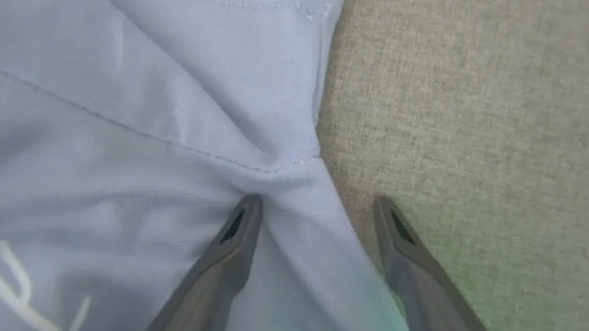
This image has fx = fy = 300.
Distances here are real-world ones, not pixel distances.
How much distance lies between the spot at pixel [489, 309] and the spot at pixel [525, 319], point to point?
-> 1.3cm.
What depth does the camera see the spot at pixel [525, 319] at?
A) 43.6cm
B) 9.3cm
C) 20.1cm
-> B)
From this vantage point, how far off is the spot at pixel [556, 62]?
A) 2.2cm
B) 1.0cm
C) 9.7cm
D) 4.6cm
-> C)
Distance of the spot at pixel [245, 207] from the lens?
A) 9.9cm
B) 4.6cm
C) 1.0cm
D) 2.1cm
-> A)
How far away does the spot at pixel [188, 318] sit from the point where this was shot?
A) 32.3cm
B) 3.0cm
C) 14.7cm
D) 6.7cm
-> D)
